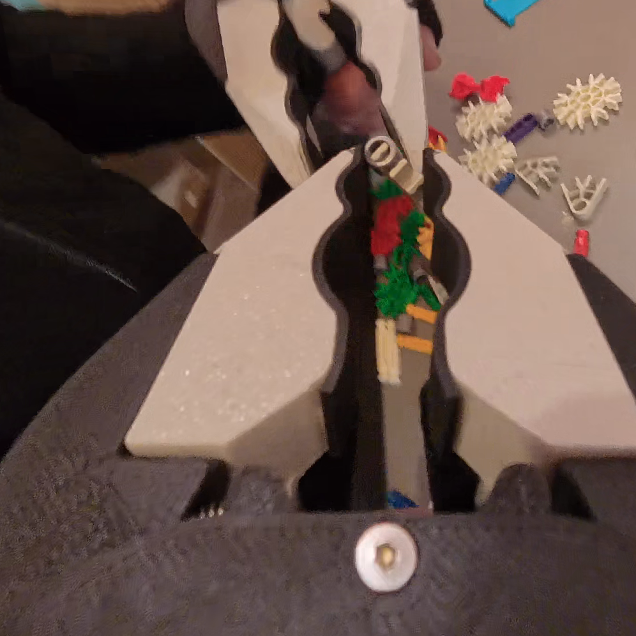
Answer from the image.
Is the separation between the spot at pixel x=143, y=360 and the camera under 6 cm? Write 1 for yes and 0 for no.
0

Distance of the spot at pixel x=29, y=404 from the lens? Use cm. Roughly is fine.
24 cm.

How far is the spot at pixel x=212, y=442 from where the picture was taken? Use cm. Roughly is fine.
7 cm.

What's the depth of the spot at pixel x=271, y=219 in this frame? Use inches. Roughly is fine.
4 in.

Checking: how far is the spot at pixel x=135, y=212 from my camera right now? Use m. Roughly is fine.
0.33 m.

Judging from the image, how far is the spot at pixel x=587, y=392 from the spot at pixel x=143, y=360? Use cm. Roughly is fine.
6 cm.

